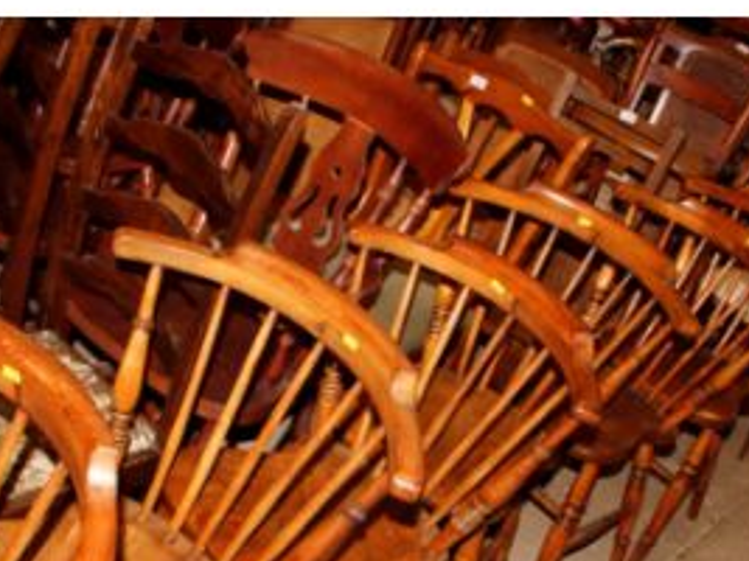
Input: What's the distance from my viewpoint to the curved chair top rail located at (315, 321), in feet? Answer in a sentence.
Output: The distance from the camera to the curved chair top rail located at (315, 321) comes out to 4.3 feet.
